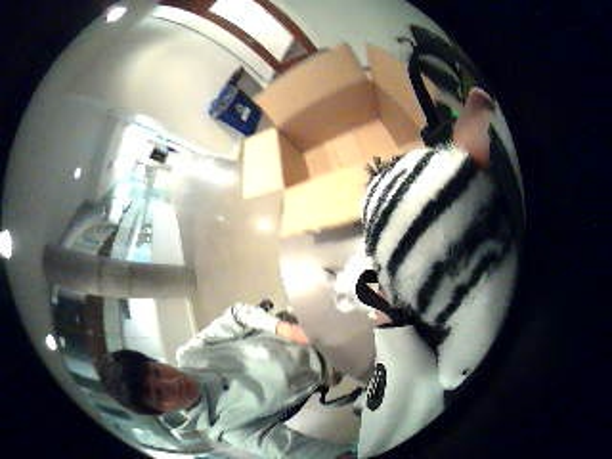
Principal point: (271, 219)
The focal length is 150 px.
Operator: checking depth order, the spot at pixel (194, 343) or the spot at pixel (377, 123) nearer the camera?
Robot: The spot at pixel (377, 123).
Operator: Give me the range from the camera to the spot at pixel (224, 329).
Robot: 52.2 cm.
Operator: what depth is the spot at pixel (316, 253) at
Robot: 38.8 cm.
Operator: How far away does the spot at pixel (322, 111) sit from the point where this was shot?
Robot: 32.7 cm.
